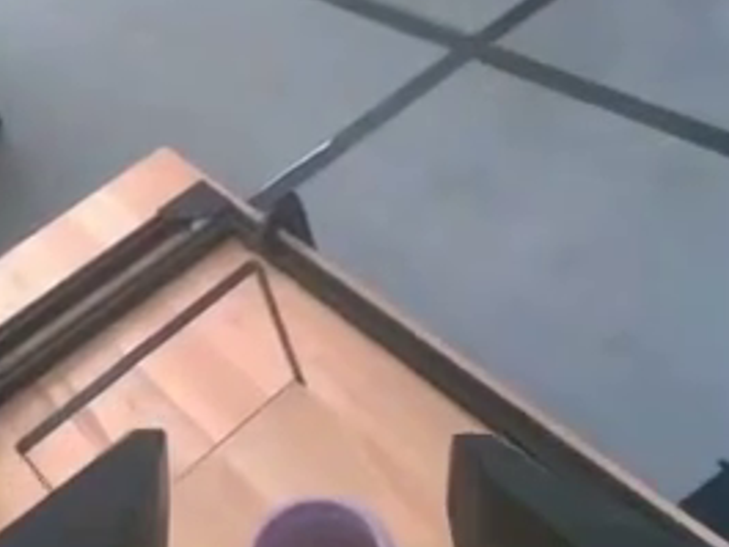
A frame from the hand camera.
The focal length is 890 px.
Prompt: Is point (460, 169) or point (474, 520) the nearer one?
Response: point (474, 520)

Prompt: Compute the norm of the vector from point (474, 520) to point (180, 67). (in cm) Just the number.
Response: 305

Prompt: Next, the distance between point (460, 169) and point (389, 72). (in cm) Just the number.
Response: 50

